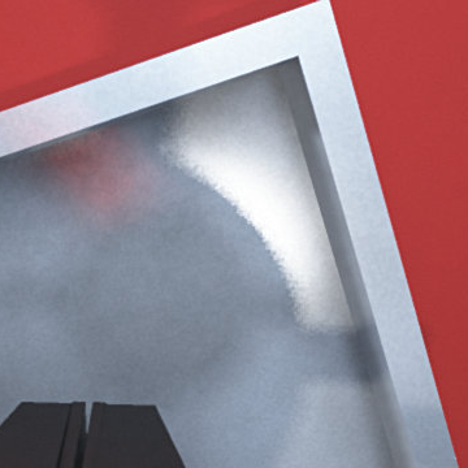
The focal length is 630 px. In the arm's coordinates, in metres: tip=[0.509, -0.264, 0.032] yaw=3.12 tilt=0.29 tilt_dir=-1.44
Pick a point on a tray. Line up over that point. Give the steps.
Tray: pixel (107, 274)
Spot straight below the gripper: (119, 348)
Offset right in the picture ≈ -0.003 m
Offset up in the picture ≈ 0.016 m
Picture right, in the arm's axes = (cos(yaw), sin(yaw)) = (cos(3.12), sin(3.12)) = (-1.000, 0.022)
Picture up, in the arm's axes = (-sin(yaw), cos(yaw)) = (-0.022, -1.000)
Move = offset right × picture right + offset up × picture up = -0.003 × (-1.000, 0.022) + 0.016 × (-0.022, -1.000) = (0.003, -0.016) m
Target = tip + move = (0.509, -0.264) + (0.003, -0.016) = (0.512, -0.280) m
Length of the move = √(0.003² + (-0.016)²) = 0.016 m
Lined up already (within 0.02 m)? 0.016 < 0.02, so yes
